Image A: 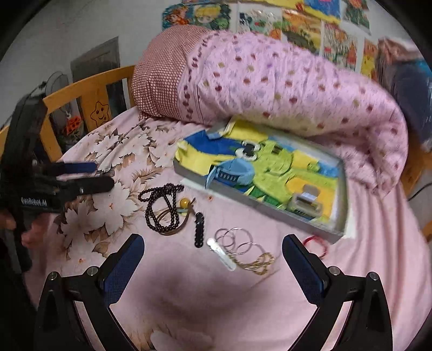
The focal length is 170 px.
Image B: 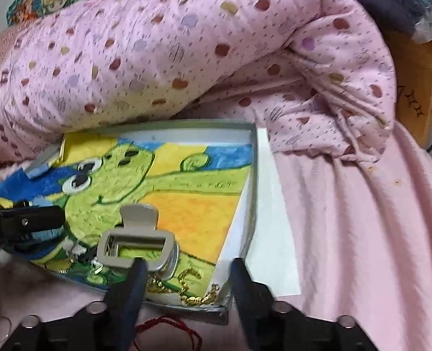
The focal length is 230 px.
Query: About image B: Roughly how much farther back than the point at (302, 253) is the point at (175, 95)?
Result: 12.2 cm.
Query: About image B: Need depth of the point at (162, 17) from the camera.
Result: 23.6 cm.
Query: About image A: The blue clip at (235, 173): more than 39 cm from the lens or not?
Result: No.
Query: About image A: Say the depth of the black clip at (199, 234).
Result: 24.2 cm.
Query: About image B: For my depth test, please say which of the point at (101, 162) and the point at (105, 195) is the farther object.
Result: The point at (101, 162).
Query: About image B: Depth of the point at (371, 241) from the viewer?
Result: 16.3 cm.
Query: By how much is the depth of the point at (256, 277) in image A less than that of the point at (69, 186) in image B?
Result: 9.0 cm.
